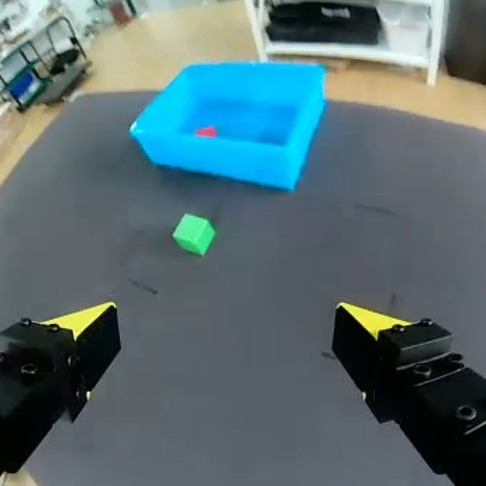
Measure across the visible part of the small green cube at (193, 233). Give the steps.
Real span ≈ 4.3 cm
Endpoints: (176, 224), (211, 242)
Span in pixels = √((211 − 176)² + (242 − 224)²) = 39 px
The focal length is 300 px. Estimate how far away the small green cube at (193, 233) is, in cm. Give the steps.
Depth = focal length × real span ÷ span in pixels = 300 × 4.3 ÷ 39 = 33.1 cm
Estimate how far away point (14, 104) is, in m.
2.871
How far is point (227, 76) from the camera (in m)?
0.432
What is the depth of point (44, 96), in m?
2.538
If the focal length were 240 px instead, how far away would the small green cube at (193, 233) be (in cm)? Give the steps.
Depth = focal length × real span ÷ span in pixels = 240 × 4.3 ÷ 39 = 26.5 cm
